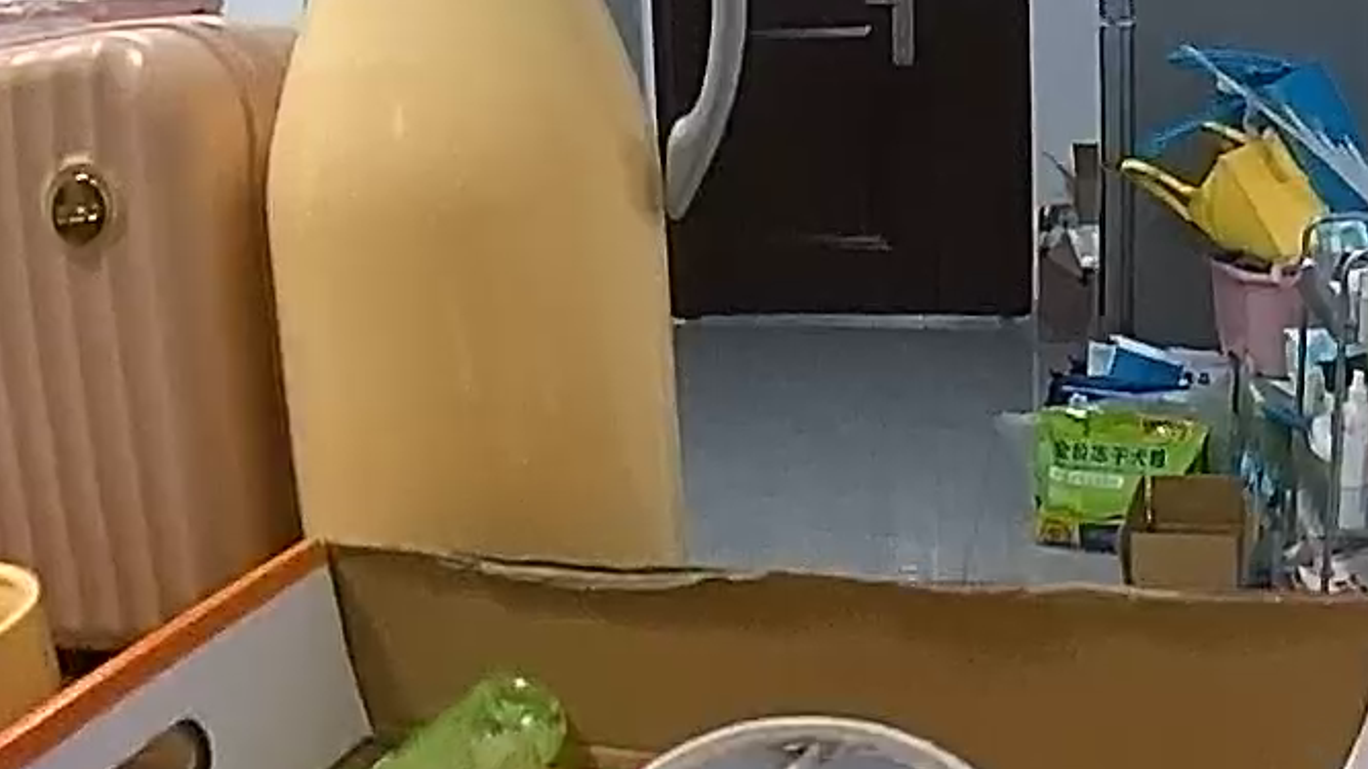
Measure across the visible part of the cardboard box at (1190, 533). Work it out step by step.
Actual size: about 18.7 cm
Edge pixels: (1122, 533), (1250, 533)
Apparent size = 1250 - 1122 = 128 px
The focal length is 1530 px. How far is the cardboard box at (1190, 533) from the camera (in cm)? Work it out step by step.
Depth = focal length * actual size / apparent size = 1530 * 18.7 / 128 = 223.5 cm
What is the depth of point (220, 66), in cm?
49.0
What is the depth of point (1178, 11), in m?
2.775
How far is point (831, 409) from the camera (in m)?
3.933
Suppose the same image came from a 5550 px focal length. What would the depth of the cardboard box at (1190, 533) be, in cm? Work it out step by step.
Depth = focal length * actual size / apparent size = 5550 * 18.7 / 128 = 810.8 cm
